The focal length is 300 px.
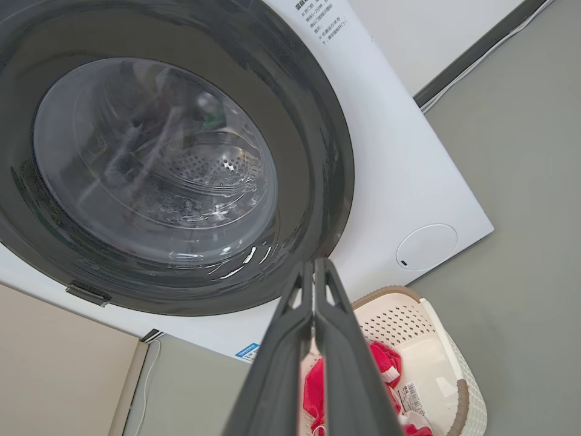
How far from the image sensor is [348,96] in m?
0.349

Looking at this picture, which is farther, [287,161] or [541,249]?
[541,249]

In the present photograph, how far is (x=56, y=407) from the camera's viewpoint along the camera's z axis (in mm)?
1057

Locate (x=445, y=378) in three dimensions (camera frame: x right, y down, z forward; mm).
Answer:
(246, 254, 450)

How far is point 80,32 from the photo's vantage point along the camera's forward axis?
0.278m

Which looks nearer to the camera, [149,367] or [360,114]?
[360,114]

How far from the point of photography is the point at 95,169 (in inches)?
16.63

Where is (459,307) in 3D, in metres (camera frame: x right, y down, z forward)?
(0.297, 0.158, 0.501)

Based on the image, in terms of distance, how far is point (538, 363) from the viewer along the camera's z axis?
1.250 feet

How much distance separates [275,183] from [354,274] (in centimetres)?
24.4

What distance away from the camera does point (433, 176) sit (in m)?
0.421

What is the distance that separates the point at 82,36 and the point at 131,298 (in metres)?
0.383

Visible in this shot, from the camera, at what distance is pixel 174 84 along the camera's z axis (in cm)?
35.9

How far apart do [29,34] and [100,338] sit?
1272 millimetres

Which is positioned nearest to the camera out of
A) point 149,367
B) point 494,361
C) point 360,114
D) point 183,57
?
point 183,57

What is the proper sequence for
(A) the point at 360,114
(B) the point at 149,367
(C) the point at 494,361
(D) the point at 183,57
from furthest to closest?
(B) the point at 149,367 > (C) the point at 494,361 > (A) the point at 360,114 > (D) the point at 183,57

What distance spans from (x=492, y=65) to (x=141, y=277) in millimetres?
936

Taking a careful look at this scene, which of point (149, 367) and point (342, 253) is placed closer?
point (342, 253)

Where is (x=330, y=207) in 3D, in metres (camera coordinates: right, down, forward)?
(0.057, -0.015, 0.411)

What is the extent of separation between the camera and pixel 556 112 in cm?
53.4

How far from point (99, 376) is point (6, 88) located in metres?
1.237

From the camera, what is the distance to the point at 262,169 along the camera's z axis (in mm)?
420

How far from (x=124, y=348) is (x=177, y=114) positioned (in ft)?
4.108
